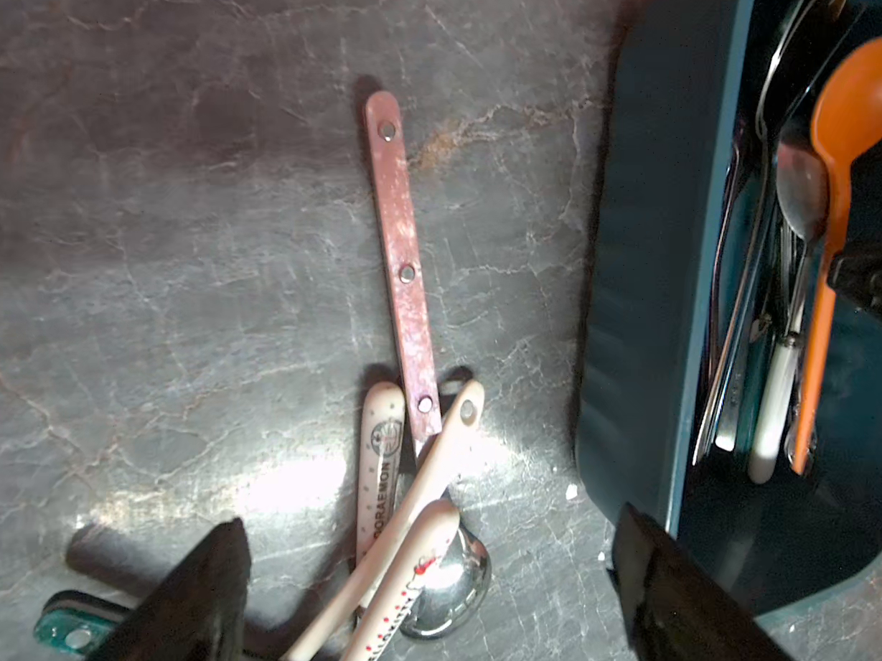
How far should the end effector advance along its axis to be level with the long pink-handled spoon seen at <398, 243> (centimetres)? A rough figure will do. Approx. 9 cm.
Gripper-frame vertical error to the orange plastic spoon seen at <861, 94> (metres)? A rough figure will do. The up/down move of the end effector in its own frame that lines it up with the orange plastic spoon seen at <861, 94> is 0.06 m up.
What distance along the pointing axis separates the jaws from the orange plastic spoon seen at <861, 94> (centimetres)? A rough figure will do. 15 cm from the fingertips.
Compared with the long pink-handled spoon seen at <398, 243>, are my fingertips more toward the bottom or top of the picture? The fingertips are closer to the bottom edge than the long pink-handled spoon seen at <398, 243>.
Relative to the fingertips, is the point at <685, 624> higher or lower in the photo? In the photo, the point at <685, 624> appears lower than the fingertips.
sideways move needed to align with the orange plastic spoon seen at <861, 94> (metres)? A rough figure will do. Maybe 0.18 m right.
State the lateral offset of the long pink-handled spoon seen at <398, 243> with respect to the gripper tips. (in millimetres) For the long pink-handled spoon seen at <398, 243>: 12 mm left.
